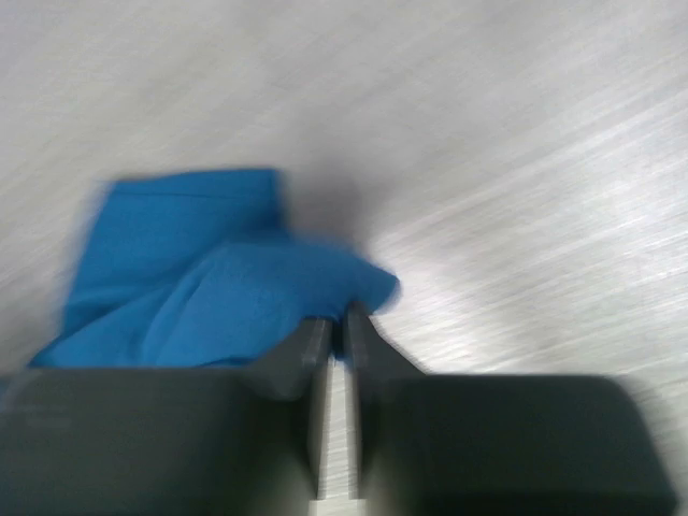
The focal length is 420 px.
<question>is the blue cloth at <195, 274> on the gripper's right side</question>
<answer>no</answer>
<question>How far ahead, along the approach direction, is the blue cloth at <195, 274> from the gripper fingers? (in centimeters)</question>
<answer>9.2</answer>
